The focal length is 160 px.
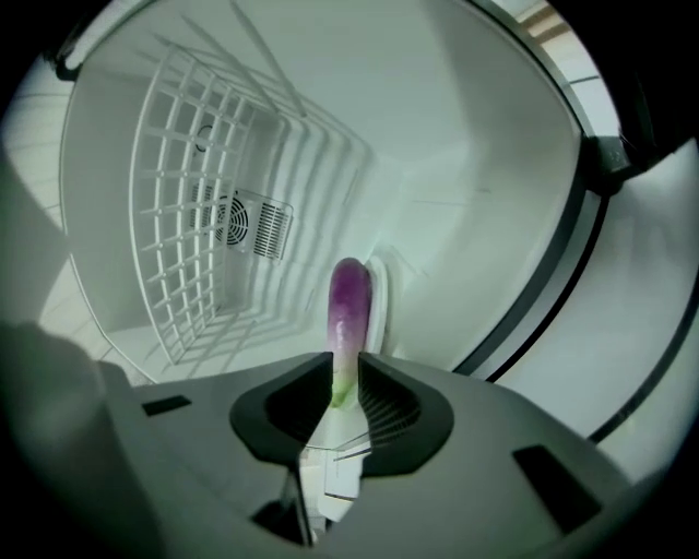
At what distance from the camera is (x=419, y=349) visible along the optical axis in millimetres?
108

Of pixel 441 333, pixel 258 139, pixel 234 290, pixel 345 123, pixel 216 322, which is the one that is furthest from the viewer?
pixel 234 290

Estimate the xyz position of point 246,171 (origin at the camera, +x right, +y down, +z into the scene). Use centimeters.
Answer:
(-16.1, -16.4, 20.8)

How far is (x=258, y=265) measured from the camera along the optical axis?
0.28 m

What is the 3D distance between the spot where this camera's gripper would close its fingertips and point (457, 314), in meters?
0.08

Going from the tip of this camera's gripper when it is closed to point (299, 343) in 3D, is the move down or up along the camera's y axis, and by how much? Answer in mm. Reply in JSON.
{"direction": "down", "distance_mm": 79}

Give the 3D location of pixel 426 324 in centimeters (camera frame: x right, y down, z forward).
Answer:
(5.7, 3.5, 11.2)

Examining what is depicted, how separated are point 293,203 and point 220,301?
0.24 meters

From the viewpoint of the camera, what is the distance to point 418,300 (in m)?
0.13

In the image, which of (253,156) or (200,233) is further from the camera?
(253,156)

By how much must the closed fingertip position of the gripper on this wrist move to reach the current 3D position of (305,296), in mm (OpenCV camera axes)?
(-78, -15, 203)

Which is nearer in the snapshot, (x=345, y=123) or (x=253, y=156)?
(x=345, y=123)

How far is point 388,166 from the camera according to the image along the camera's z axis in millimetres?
211

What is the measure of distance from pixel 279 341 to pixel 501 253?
33.9cm

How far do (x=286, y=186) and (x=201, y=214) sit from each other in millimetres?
127

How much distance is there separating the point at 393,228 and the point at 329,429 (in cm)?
29.6

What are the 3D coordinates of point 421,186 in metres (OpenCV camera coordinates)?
(0.089, -0.112, 0.180)

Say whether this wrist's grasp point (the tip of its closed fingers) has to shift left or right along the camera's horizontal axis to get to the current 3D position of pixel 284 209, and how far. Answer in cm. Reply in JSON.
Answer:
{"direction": "left", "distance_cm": 9.5}

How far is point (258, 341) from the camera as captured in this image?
0.27 m

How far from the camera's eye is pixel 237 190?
21.6 centimetres

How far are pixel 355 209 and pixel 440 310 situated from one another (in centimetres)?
19.6

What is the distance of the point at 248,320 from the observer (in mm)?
299

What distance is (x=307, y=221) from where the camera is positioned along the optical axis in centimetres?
25.0

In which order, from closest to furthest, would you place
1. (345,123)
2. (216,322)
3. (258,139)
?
(345,123) → (258,139) → (216,322)

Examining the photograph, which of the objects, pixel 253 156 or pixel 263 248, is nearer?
pixel 253 156

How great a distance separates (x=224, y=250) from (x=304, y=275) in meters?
0.15

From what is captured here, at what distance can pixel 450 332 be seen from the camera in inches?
3.51
